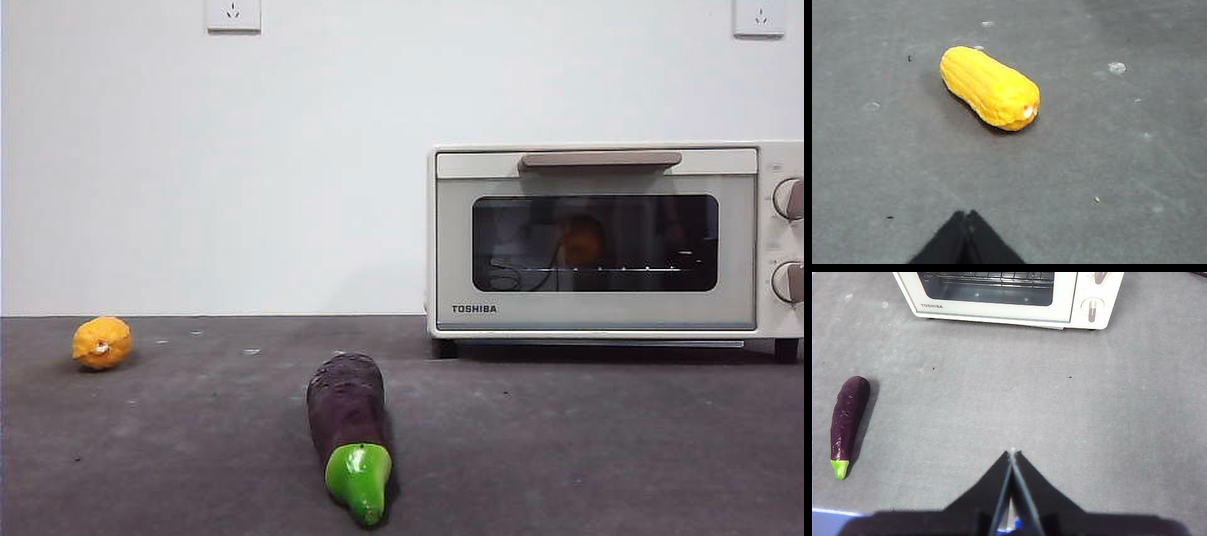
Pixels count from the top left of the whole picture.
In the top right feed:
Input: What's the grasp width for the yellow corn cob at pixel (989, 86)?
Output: 4.6 centimetres
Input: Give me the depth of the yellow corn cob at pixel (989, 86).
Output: 36.4 centimetres
